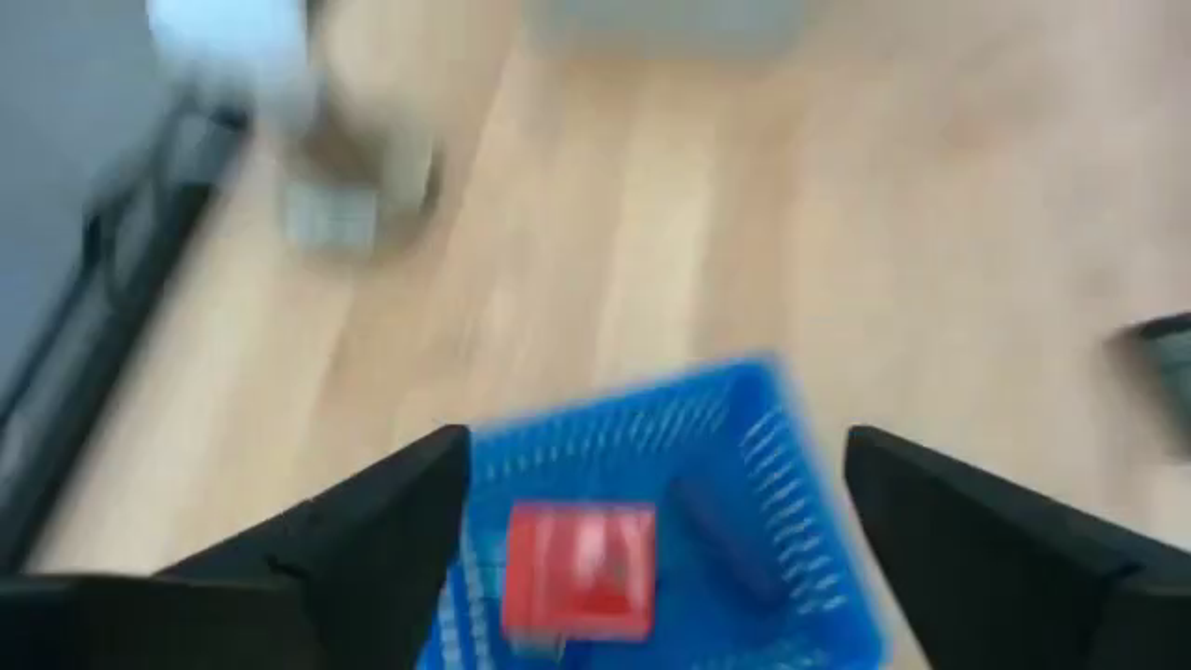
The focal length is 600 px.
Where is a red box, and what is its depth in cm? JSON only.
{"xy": [581, 568], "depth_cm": 22.6}
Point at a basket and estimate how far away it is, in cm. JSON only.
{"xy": [700, 430], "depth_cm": 27.2}
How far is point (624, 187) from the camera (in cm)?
34.6
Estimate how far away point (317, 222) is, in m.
0.340
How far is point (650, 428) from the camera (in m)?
0.262
